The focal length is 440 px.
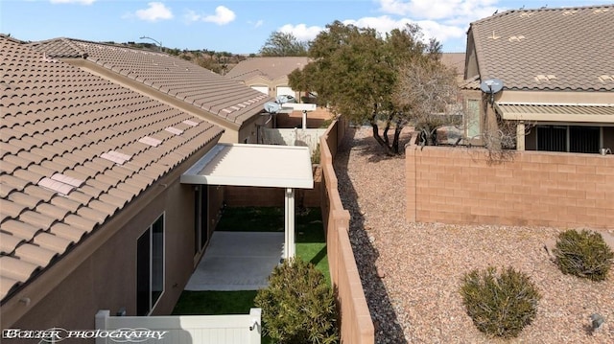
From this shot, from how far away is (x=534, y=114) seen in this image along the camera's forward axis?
19031mm

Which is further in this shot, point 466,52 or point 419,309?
point 466,52

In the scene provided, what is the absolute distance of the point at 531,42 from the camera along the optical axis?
26000mm

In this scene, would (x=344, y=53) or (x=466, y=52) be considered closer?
(x=344, y=53)

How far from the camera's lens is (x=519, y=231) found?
52.7 feet

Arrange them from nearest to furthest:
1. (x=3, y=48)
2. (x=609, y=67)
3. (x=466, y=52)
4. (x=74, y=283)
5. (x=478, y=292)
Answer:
1. (x=74, y=283)
2. (x=478, y=292)
3. (x=3, y=48)
4. (x=609, y=67)
5. (x=466, y=52)

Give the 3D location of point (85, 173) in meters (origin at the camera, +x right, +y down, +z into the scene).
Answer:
(-4.15, 0.04, 8.20)

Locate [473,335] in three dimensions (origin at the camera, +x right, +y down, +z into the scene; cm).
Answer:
(398, 393, 1047)

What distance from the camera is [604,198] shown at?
1559 cm

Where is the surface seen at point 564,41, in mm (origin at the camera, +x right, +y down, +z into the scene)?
(15031, -7613, 25516)

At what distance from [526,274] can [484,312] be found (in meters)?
3.29

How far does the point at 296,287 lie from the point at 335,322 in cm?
122

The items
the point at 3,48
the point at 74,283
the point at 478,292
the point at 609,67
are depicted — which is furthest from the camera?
the point at 609,67

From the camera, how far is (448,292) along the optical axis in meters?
12.1

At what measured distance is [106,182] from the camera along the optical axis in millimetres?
8250

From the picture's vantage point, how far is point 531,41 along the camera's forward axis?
2612cm

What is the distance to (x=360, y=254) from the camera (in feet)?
48.1

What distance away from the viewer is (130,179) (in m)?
8.95

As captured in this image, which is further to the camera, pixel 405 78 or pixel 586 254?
pixel 405 78

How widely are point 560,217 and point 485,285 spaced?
278 inches

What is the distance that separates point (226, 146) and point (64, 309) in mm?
13066

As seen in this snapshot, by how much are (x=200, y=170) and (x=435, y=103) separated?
13398mm

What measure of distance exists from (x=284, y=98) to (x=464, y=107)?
14236 millimetres
